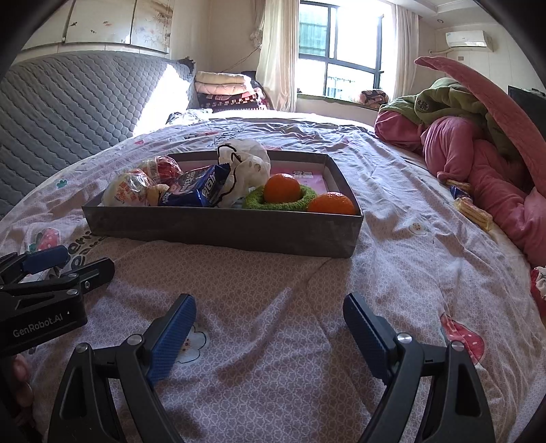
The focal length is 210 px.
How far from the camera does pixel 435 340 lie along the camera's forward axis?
0.299ft

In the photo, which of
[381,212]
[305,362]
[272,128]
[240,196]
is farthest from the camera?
[272,128]

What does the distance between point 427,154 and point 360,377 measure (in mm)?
707

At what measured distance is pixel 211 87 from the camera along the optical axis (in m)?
1.495

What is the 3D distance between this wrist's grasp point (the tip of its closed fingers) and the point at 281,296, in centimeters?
0.5

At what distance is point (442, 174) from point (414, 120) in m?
0.443

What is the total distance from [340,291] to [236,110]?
171.0cm

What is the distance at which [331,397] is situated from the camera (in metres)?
0.080

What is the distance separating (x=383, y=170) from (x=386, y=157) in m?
0.097

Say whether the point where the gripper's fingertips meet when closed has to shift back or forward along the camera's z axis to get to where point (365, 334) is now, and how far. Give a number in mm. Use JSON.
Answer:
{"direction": "back", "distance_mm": 49}

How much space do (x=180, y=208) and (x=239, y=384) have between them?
0.440 feet

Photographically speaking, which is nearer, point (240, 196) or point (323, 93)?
point (240, 196)

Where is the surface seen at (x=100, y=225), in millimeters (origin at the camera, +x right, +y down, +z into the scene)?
(-196, -16, 182)

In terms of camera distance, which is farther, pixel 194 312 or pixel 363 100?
pixel 363 100

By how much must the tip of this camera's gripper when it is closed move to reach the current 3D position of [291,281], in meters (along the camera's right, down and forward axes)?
(0.013, -0.007, 0.014)

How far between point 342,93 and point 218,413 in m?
3.875

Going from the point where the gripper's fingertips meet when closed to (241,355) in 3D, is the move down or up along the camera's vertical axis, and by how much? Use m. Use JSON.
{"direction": "down", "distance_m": 0.027}

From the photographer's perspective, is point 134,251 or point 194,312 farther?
point 134,251

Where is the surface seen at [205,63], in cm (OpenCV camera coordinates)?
(-82.2, -221.2, 186.4)

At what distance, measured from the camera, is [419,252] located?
0.179 m

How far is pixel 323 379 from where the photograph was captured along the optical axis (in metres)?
0.089

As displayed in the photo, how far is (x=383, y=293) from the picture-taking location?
13.1 cm

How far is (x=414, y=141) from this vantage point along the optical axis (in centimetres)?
64.8

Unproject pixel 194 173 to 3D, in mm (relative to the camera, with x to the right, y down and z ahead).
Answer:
(-83, -71, 211)

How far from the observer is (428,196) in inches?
11.18

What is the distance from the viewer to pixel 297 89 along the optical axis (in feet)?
7.845

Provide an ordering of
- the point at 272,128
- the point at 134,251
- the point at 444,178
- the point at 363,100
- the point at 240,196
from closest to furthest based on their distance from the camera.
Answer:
the point at 134,251 < the point at 240,196 < the point at 444,178 < the point at 272,128 < the point at 363,100
